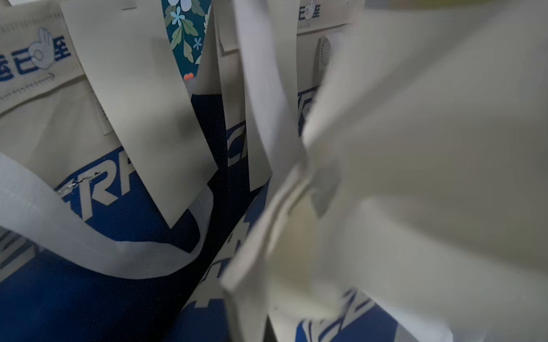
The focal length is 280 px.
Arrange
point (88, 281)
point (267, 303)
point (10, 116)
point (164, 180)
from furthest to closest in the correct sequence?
point (164, 180) > point (88, 281) > point (10, 116) > point (267, 303)

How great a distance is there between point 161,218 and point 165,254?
0.99 inches

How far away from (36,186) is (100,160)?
5.1 cm

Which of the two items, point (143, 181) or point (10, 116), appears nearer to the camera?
point (10, 116)

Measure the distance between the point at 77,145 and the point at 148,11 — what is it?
0.090 m

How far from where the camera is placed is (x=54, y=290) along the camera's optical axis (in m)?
0.153

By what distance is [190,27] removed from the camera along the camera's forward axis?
2.092 ft

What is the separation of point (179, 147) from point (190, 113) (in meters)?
0.026

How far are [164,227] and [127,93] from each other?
0.322 feet

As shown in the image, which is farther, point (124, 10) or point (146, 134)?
point (146, 134)

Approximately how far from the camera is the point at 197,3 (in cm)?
62.9

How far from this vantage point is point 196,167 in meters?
0.222

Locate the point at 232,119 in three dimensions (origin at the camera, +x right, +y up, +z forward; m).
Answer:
(-0.034, 0.038, 0.219)

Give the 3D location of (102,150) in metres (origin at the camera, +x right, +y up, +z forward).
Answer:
(-0.110, 0.012, 0.171)

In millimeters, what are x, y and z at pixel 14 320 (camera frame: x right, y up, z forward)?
(-137, -74, 138)

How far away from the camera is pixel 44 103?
130 millimetres

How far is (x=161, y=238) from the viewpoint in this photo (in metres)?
0.210

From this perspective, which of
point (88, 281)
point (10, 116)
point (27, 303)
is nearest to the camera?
point (10, 116)

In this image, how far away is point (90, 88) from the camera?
0.152 m

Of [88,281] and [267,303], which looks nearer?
[267,303]

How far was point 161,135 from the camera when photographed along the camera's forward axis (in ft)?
0.625

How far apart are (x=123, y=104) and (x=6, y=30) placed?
0.205ft

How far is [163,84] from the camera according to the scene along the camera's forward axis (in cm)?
18.7
